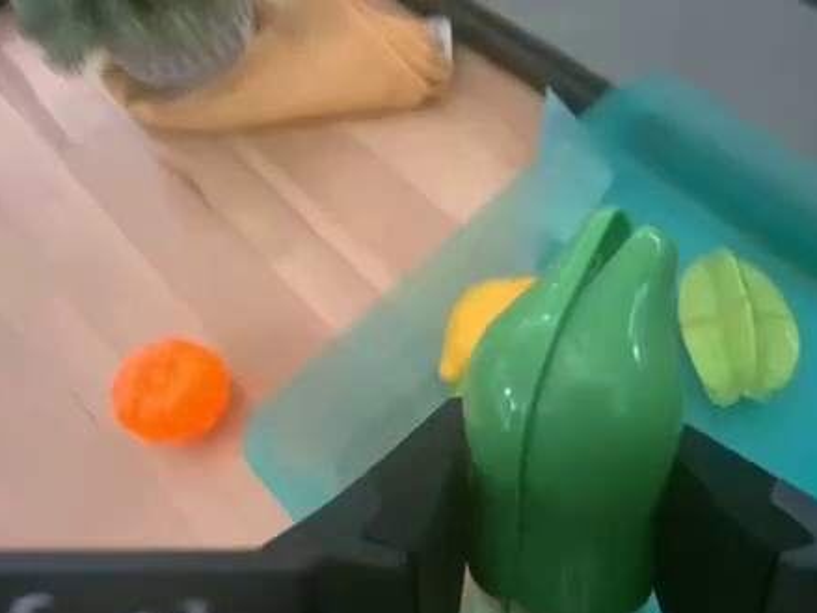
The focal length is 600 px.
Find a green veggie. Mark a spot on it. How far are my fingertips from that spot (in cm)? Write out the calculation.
Where the fingertips would meet: pixel (557, 432), depth ≈ 10.9 cm
Green veggie: pixel (572, 448), depth ≈ 7.9 cm
Forward = object depth - fingertip depth = 7.9 - 10.9 = -3.0 cm
Right of the fingertips ≈ -0.1 cm
Down from the fingertips ≈ -0.3 cm
Total distance = √(forward² + right² + down²) = √((-3.0)² + (-0.1)² + (-0.3)²) = 3.0 cm
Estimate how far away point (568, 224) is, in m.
0.329
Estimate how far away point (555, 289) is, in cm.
8.6
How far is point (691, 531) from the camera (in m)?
0.079
